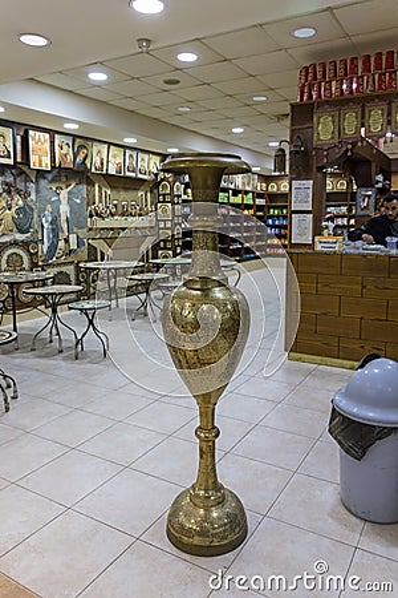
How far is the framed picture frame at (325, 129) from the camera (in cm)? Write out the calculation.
Edge pixels: (327, 106), (326, 146)
Physical span ≈ 37.9 cm
Span in the image = √((327 - 326)² + (146 - 106)²) = 40 px
Focal length ≈ 480 px
Depth = focal length × physical span / span in the image = 480 × 37.9 / 40 = 454.8 cm
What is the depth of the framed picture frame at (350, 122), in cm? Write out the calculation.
Edge pixels: (350, 104), (350, 140)
Physical span ≈ 33.7 cm
Span in the image = 140 - 104 = 36 px
Depth = focal length × physical span / span in the image = 480 × 33.7 / 36 = 449.3 cm
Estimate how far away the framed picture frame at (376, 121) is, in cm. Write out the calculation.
Edge pixels: (376, 102), (376, 137)
Physical span ≈ 31.6 cm
Span in the image = 137 - 102 = 35 px
Depth = focal length × physical span / span in the image = 480 × 31.6 / 35 = 433.4 cm
